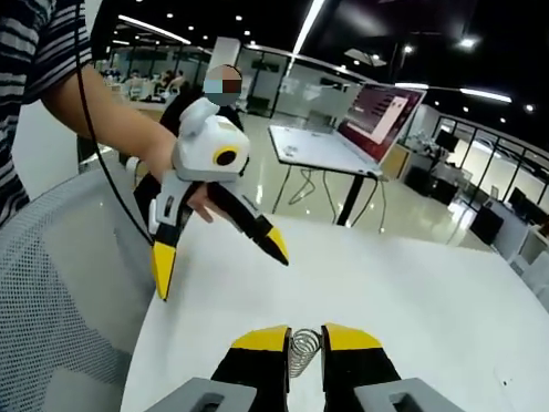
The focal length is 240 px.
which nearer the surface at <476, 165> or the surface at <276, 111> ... The surface at <476, 165>.
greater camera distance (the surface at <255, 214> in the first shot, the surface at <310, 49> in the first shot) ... The surface at <310, 49> in the first shot.
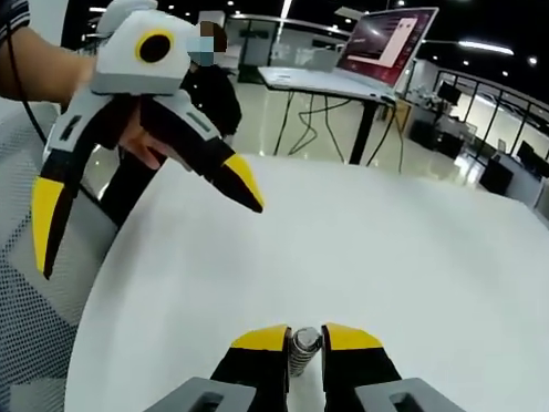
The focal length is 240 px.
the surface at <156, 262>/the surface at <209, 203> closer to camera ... The surface at <156, 262>.
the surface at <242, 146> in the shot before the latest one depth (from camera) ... 23.8 cm.
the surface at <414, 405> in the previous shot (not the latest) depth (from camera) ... 3.6 cm.
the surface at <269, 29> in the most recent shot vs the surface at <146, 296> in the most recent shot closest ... The surface at <146, 296> in the most recent shot.
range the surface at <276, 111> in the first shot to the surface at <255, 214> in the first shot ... 584.2 cm.
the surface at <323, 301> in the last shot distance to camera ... 18.4 cm.
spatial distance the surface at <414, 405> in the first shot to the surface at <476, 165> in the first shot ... 599.6 cm.
